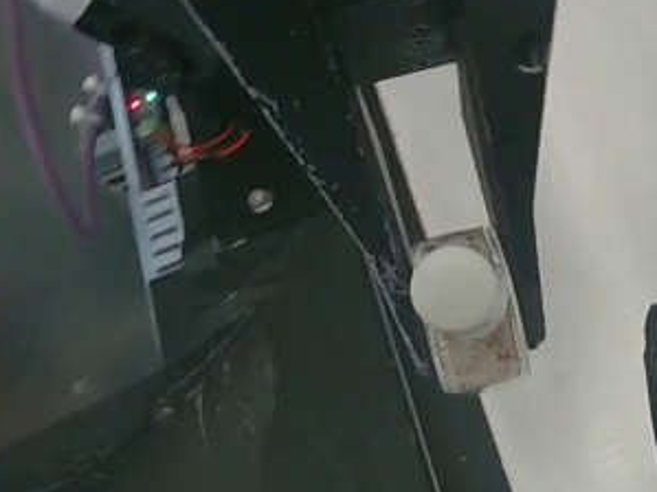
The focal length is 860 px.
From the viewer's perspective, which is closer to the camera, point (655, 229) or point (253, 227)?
point (655, 229)

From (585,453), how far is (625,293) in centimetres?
8.6

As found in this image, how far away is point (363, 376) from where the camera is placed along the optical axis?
47.0 cm

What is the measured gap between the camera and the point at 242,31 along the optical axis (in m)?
0.158

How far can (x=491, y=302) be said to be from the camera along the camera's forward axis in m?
0.181

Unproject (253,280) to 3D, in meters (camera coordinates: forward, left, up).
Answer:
(0.506, 0.041, -0.019)

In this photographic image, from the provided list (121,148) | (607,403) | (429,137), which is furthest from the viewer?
(121,148)

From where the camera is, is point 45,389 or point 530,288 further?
point 45,389

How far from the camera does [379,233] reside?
7.58 inches

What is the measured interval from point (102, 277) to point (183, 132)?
101 mm

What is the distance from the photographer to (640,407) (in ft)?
1.367

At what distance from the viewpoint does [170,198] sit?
54.5 cm

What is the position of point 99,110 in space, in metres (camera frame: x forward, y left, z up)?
(0.585, 0.145, 0.088)

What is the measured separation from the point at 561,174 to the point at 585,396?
0.408 ft

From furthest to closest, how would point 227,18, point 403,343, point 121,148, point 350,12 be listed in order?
point 121,148, point 403,343, point 350,12, point 227,18

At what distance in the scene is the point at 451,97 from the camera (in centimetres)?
50.8

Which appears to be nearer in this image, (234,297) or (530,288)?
(530,288)

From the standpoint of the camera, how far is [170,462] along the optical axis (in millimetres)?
100

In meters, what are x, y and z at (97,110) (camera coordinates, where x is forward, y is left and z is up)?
(0.584, 0.146, 0.088)

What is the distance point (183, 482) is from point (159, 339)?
1.375 ft

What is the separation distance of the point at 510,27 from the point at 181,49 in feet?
0.993

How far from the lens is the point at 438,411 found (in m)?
0.455

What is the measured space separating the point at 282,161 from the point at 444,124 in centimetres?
9.9
